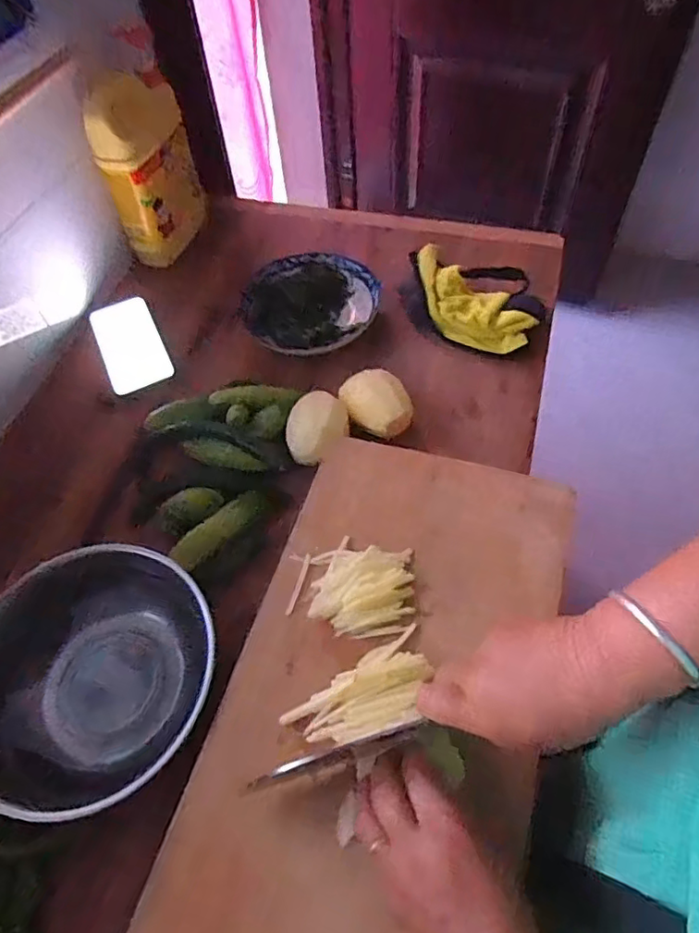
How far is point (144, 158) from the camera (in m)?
0.738
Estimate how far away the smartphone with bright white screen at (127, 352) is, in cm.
74.2
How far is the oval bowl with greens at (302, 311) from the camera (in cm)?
74.9
